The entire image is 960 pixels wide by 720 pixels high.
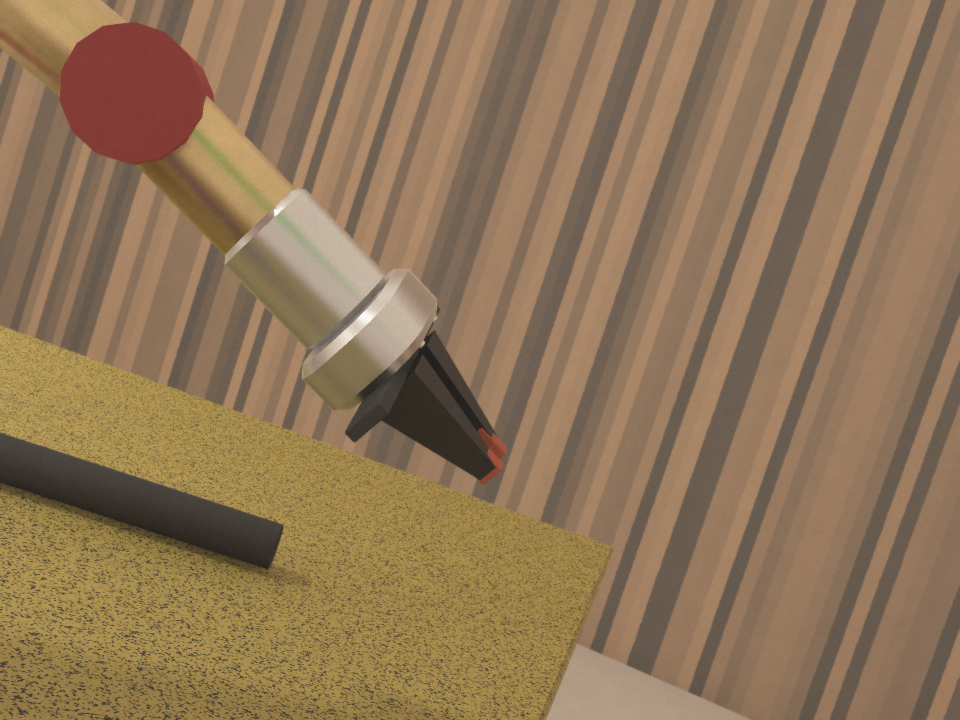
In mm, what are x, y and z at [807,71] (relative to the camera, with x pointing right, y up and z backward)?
(751, 662, -2955)

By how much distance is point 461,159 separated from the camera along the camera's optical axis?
3.251 m

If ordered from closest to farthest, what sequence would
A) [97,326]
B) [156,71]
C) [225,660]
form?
[156,71] → [225,660] → [97,326]

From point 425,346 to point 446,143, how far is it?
2755 millimetres

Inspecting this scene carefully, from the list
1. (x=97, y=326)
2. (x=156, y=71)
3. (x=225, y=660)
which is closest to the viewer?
(x=156, y=71)

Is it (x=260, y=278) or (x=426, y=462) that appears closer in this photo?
(x=260, y=278)

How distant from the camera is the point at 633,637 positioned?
304.9 centimetres

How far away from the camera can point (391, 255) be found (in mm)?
3310

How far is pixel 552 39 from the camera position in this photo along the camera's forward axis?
3177 mm

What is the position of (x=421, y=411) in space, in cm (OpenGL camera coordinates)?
(-2.5, -2.2, -54.5)

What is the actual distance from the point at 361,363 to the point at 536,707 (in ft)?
0.663

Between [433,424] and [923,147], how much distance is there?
2.568m

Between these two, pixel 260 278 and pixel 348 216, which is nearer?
pixel 260 278

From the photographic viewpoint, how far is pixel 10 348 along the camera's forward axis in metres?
1.066

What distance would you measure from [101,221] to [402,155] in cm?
93.6

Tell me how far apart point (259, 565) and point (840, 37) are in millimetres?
2577

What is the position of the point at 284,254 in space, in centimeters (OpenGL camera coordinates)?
(-8.0, 4.3, -53.0)

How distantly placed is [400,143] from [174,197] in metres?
2.822

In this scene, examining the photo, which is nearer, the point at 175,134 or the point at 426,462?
the point at 175,134

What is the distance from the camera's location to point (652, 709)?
2.780 meters

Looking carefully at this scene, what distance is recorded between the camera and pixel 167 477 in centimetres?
81.6

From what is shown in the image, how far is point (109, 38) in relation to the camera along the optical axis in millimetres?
505

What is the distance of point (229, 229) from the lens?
1.743ft
